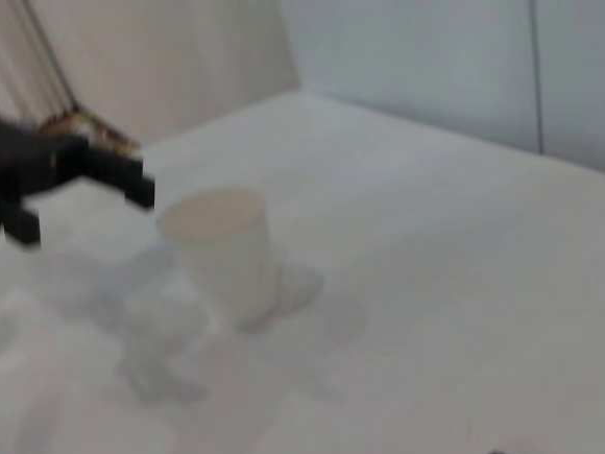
Along its longest axis, the cup near 233,270 measures 9.3 cm.
For the cup near 233,270, the width is 5.8 cm.
In this image, the depth of the cup near 233,270 is roughly 39.3 cm.
